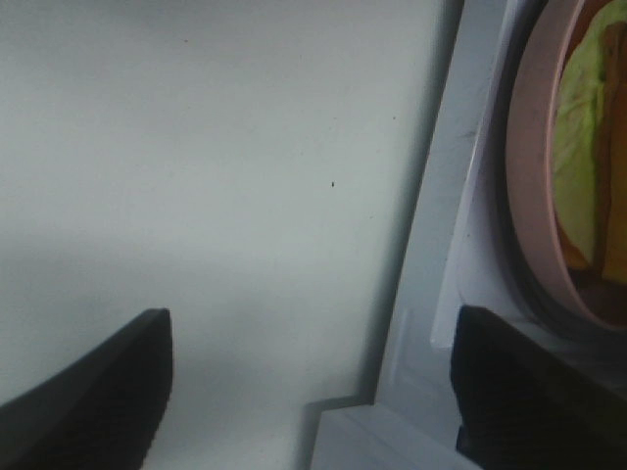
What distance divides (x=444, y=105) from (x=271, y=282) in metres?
0.129

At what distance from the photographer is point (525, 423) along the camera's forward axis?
8.7cm

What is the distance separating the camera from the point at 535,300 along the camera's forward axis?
0.269 metres

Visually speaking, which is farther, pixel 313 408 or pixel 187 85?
pixel 313 408

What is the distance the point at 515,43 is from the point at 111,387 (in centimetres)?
23.8

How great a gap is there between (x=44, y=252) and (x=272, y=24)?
13.5 cm

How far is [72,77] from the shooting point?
18.2 centimetres

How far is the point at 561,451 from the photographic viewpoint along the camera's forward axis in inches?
2.98

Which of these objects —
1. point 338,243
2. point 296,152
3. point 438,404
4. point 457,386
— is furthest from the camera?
point 338,243

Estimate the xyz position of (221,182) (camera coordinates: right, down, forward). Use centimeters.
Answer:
(-4.1, -1.5, 21.9)

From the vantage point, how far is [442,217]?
23.2 centimetres

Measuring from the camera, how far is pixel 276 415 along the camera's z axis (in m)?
0.253

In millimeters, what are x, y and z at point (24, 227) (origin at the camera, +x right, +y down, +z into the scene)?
(-105, 4, 180)

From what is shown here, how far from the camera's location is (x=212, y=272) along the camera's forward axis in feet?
0.730

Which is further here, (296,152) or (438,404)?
(296,152)

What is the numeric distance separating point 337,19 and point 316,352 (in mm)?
171

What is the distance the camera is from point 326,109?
243mm

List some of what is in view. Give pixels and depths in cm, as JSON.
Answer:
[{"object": "green-yellow filling", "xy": [578, 166], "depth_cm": 24.1}]
